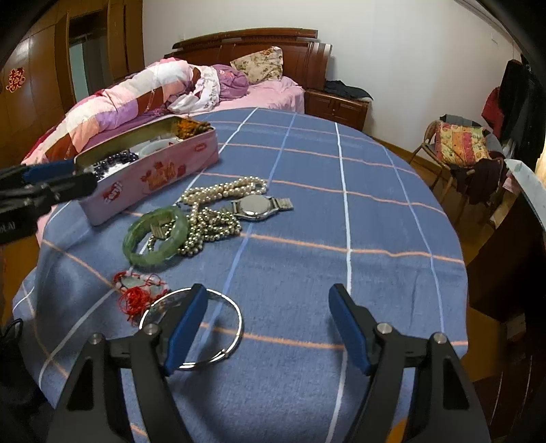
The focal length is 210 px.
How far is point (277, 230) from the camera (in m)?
0.194
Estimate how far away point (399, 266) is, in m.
0.157
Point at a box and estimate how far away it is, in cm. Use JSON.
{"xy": [163, 166], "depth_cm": 21.9}
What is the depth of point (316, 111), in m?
1.505
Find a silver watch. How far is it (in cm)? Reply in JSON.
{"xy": [251, 207], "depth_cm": 20.4}
